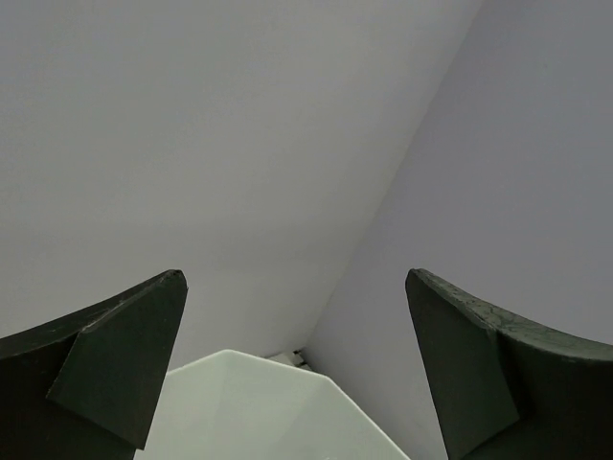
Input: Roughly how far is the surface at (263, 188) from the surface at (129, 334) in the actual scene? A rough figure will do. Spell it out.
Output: Thirty-four centimetres
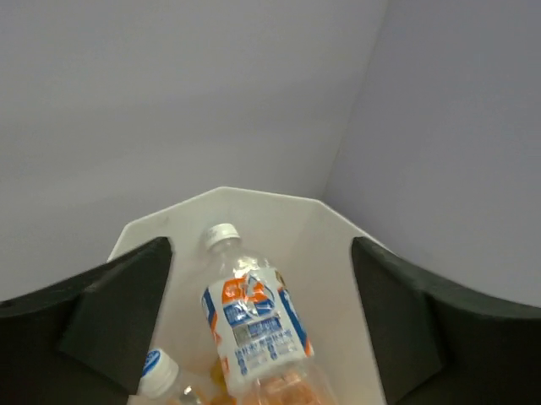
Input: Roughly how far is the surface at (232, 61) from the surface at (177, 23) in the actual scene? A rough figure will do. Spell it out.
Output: Eight centimetres
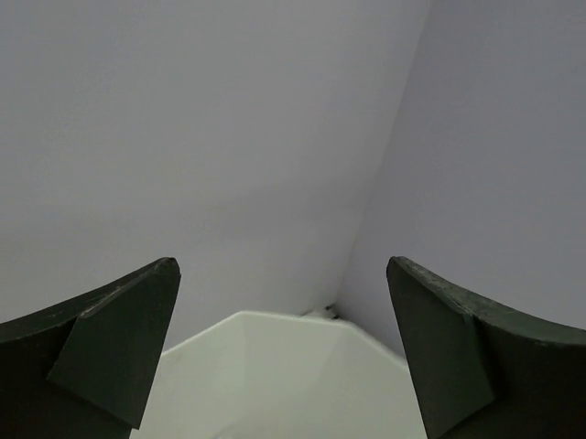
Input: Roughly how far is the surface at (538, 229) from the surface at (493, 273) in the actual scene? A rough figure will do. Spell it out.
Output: Nine centimetres
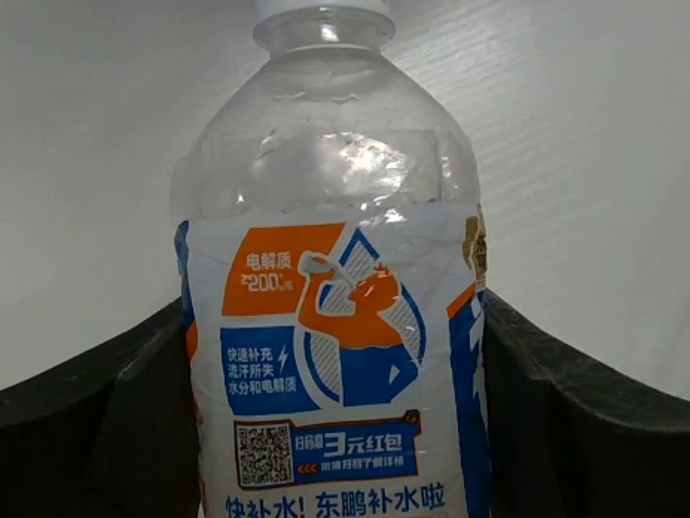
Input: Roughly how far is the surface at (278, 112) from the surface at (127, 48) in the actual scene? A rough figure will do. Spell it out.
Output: Eleven centimetres
